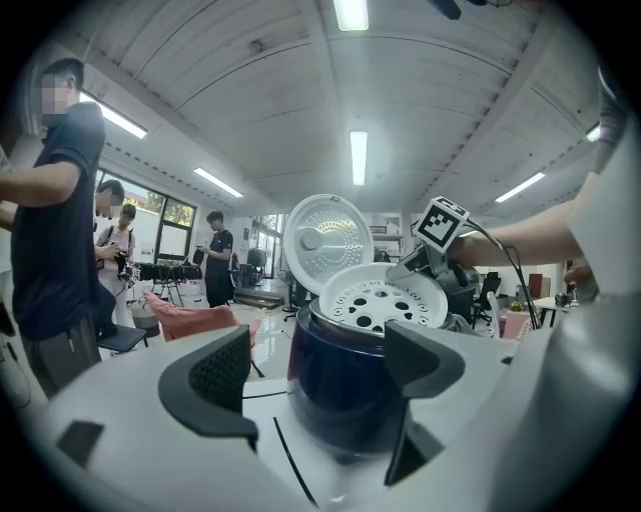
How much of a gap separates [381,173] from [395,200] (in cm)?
125.9

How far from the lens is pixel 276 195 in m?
3.615

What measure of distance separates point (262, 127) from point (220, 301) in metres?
2.430

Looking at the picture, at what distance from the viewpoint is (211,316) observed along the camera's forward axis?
2.369ft

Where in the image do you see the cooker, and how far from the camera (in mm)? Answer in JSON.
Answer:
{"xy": [341, 385], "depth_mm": 131}

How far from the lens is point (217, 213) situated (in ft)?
5.820

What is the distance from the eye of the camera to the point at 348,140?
1795mm

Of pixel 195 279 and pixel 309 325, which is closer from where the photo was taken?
pixel 309 325

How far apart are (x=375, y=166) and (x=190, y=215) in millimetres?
4454

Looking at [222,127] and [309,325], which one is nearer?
[309,325]

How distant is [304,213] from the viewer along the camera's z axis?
35.4 cm

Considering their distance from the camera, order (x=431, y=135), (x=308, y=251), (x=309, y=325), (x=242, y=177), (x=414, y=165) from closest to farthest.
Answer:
(x=309, y=325)
(x=308, y=251)
(x=431, y=135)
(x=414, y=165)
(x=242, y=177)

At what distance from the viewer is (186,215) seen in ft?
10.111

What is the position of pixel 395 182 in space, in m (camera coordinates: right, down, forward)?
(1.521, -1.425, 2.693)

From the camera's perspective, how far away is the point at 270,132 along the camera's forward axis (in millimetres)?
1669

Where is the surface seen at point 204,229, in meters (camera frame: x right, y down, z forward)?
(-3.176, -0.656, 3.582)

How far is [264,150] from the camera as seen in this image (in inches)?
79.60

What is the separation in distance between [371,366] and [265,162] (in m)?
2.950
